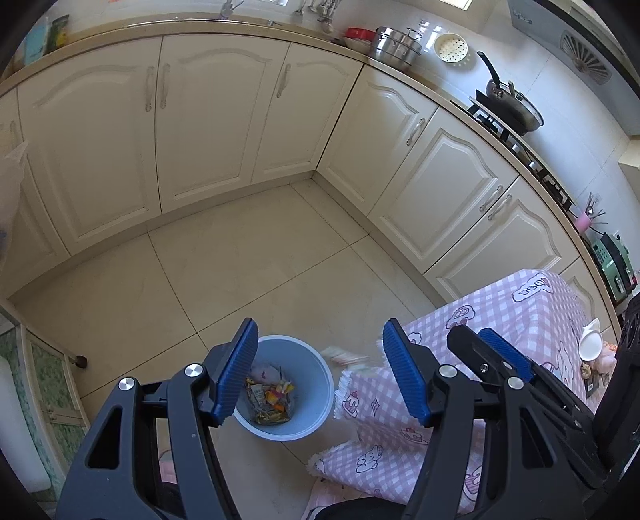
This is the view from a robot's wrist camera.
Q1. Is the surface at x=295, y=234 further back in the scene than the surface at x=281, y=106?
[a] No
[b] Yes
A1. b

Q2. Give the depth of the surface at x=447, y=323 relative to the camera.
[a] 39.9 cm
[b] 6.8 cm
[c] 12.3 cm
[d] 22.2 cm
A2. a

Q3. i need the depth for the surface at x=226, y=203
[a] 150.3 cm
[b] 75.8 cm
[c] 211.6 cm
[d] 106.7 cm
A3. d

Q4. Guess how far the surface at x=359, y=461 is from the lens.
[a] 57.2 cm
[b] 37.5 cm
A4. b

